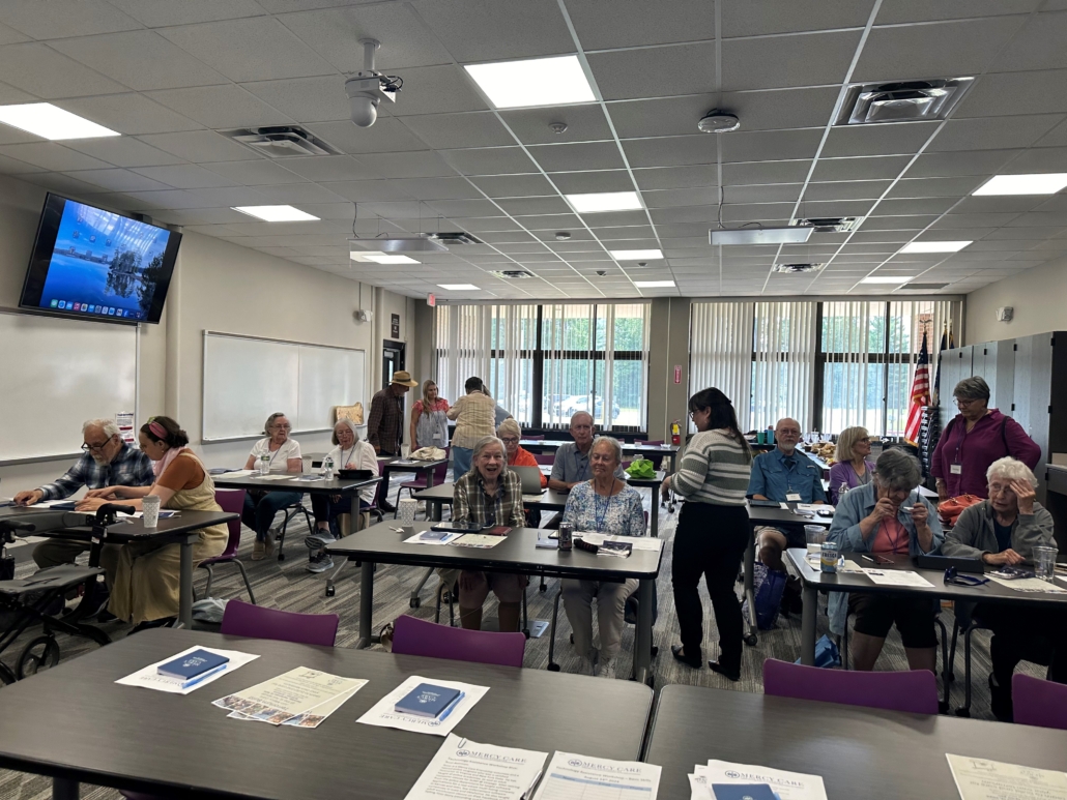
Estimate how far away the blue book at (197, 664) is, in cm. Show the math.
Edge pixels: (157, 671), (229, 660)
True span ≈ 20.5 cm
Span in the image = √((229 - 157)² + (671 - 660)²) = 73 px
Focal length ≈ 680 px
Depth = focal length · true span / span in the image = 680 · 20.5 / 73 = 191.0 cm
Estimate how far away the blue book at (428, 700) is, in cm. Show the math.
Edge pixels: (395, 710), (462, 694)
True span ≈ 17.7 cm
Span in the image = √((462 - 395)² + (710 - 694)²) = 69 px
Depth = focal length · true span / span in the image = 680 · 17.7 / 69 = 174.4 cm
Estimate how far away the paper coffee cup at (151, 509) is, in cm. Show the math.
Edge pixels: (151, 494), (151, 528)
True span ≈ 18.6 cm
Span in the image = 528 - 494 = 34 px
Depth = focal length · true span / span in the image = 680 · 18.6 / 34 = 372.0 cm
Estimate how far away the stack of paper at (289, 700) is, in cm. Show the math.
Edge pixels: (213, 704), (367, 681)
True span ≈ 40.1 cm
Span in the image = √((367 - 213)² + (704 - 681)²) = 156 px
Depth = focal length · true span / span in the image = 680 · 40.1 / 156 = 174.8 cm
